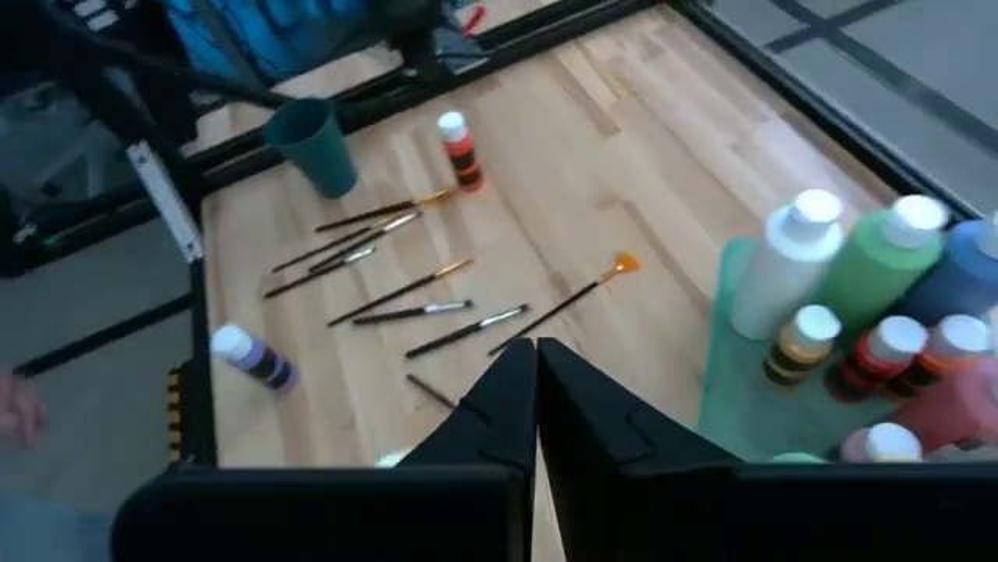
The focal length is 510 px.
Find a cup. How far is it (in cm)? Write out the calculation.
Location: (303, 133)
Edge pixels: (298, 167), (337, 125)
Apparent span = √((337 − 298)² + (167 − 125)²) = 57 px
True span ≈ 6.8 cm
Distance = focal length × true span / apparent span = 510 × 6.8 / 57 = 60.8 cm
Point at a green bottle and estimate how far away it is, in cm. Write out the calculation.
Location: (892, 248)
Edge pixels: (850, 232), (907, 289)
Apparent span = √((907 − 850)² + (289 − 232)²) = 81 px
True span ≈ 5.2 cm
Distance = focal length × true span / apparent span = 510 × 5.2 / 81 = 32.7 cm
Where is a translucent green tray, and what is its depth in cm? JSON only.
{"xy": [767, 420], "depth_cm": 41.5}
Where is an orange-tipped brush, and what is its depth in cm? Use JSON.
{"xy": [626, 264], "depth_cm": 51.6}
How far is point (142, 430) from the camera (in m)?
1.526
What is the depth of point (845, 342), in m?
0.416
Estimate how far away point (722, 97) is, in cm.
61.5
